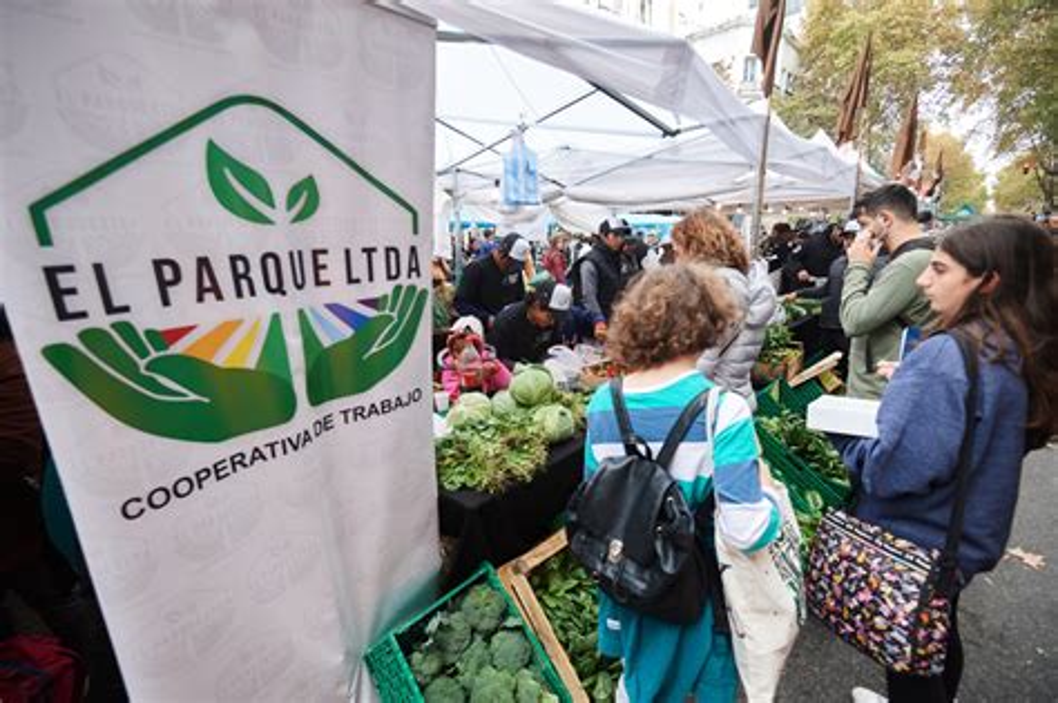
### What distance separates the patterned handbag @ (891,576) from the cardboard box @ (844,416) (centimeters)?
38 centimeters

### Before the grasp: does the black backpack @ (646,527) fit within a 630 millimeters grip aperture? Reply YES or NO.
YES

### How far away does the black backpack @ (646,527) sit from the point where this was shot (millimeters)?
1164 millimeters

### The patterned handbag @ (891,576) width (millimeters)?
311 millimeters

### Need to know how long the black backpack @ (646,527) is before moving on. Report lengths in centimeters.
48 centimeters

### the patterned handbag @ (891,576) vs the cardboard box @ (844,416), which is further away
the cardboard box

